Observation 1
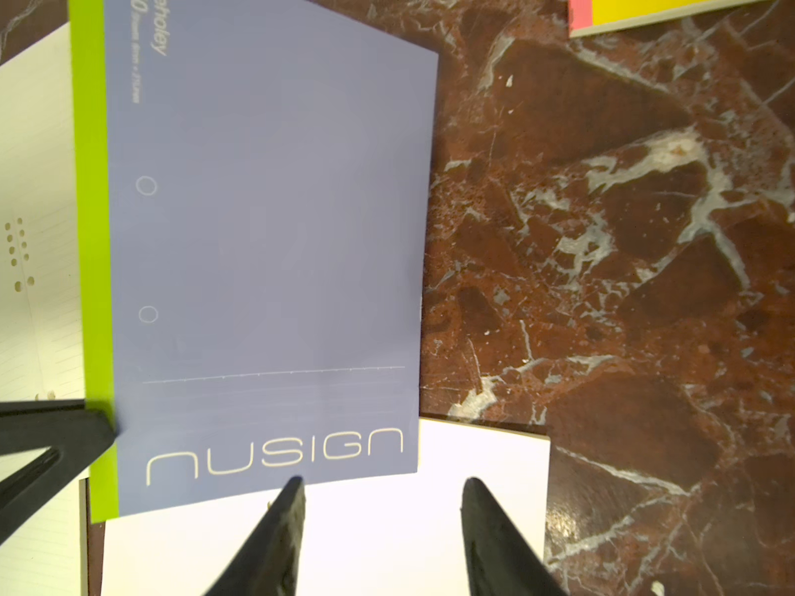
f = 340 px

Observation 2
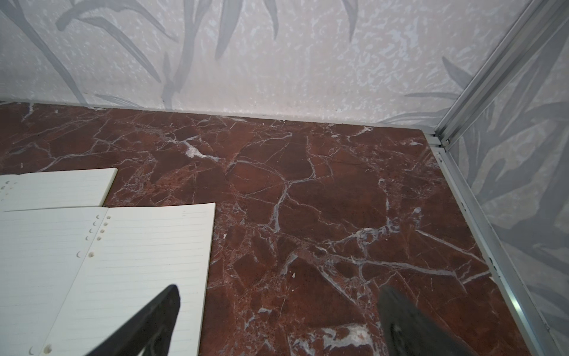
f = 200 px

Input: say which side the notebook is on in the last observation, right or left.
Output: Left
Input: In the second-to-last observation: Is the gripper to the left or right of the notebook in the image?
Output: Right
